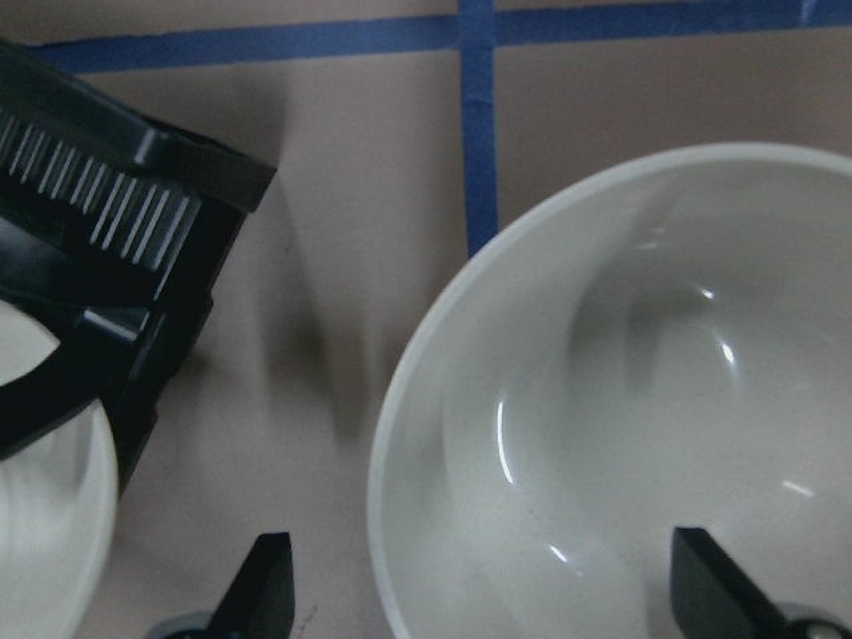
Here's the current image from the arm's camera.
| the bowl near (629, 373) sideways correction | right 0.051 metres |
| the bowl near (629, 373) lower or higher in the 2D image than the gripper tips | higher |
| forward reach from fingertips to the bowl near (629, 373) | 0.041 metres |
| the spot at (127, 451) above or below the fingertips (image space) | above |
